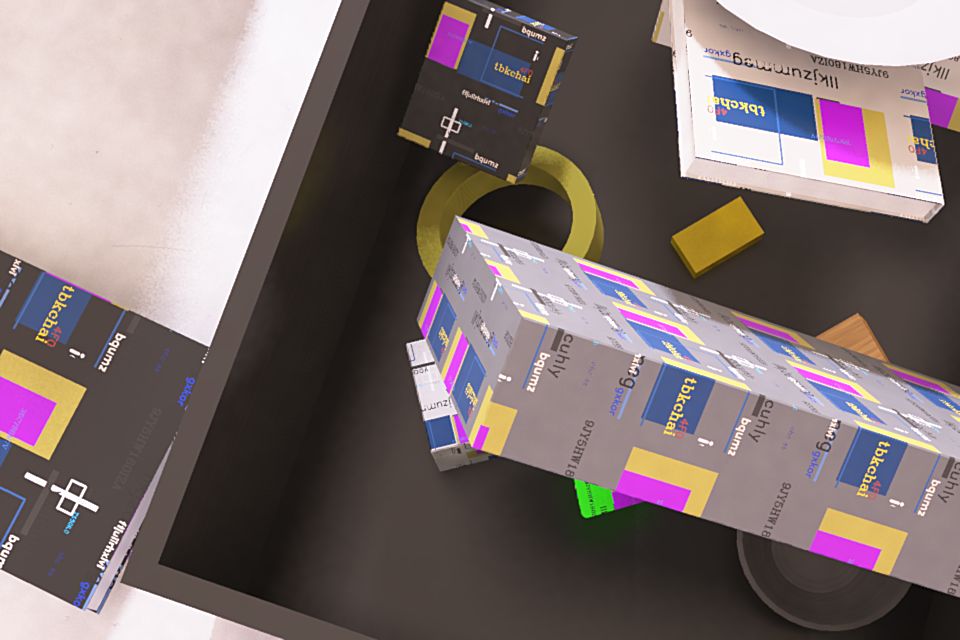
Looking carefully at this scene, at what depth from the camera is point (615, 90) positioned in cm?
104.7

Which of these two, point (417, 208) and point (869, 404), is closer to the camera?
point (869, 404)

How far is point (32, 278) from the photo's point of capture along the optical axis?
3.306ft

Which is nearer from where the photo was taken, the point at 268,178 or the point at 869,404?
the point at 869,404

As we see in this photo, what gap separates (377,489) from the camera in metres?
0.997

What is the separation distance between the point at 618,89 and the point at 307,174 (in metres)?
0.291

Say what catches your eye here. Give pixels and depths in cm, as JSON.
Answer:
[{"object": "box", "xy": [487, 87], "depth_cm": 92.5}]

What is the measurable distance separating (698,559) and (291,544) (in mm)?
236

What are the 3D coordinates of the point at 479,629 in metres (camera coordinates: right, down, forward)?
(0.000, 0.177, 0.975)

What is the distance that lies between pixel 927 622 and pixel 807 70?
327 millimetres

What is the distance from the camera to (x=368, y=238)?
1.011 m

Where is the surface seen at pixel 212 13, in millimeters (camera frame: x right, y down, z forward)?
(-169, -193, 1075)

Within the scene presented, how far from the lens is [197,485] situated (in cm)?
80.1

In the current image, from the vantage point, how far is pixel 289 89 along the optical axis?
106.1cm

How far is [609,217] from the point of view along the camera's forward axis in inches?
40.48

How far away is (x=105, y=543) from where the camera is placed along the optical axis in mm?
969

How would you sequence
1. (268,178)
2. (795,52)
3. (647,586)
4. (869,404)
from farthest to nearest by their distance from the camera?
(268,178)
(647,586)
(795,52)
(869,404)

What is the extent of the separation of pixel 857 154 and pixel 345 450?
0.352 metres
